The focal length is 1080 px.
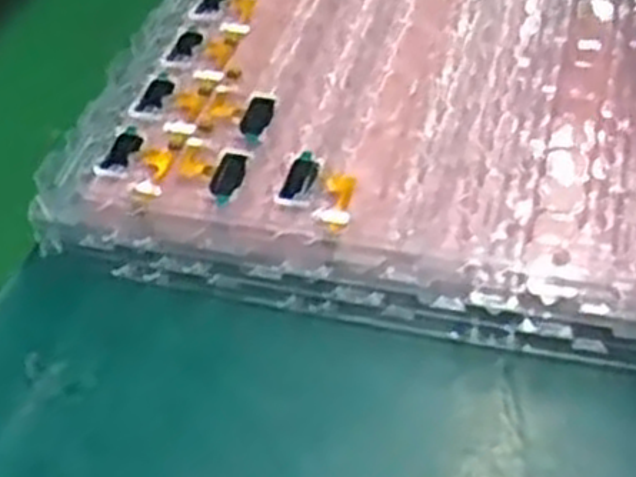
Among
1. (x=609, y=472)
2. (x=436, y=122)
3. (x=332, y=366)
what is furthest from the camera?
(x=436, y=122)

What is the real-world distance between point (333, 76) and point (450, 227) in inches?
5.00

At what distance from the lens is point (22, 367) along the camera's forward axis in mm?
491

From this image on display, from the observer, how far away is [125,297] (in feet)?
1.691

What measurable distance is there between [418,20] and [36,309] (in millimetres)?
266

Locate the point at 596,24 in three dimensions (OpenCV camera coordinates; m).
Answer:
(0.154, -0.118, 0.594)

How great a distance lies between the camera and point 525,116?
21.46 inches

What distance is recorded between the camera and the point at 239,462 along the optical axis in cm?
45.4

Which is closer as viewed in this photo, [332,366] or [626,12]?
[332,366]

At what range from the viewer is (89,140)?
54.4cm

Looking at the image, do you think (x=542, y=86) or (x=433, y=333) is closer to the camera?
(x=433, y=333)

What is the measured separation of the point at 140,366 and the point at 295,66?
7.48 inches

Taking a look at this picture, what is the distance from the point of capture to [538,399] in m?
0.466

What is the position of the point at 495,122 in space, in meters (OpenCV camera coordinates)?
(0.090, -0.059, 0.544)

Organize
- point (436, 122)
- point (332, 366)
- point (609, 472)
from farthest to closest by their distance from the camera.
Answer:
point (436, 122)
point (332, 366)
point (609, 472)

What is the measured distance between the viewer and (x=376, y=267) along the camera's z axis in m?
0.473

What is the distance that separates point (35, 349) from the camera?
498 millimetres

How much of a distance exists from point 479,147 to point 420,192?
0.042 metres

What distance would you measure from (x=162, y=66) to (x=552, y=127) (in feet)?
0.695

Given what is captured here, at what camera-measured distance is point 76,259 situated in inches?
21.00

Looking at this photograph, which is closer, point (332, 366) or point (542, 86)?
point (332, 366)

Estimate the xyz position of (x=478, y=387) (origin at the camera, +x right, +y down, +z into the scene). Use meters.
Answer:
(0.070, 0.065, 0.474)

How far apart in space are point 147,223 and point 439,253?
0.448 feet
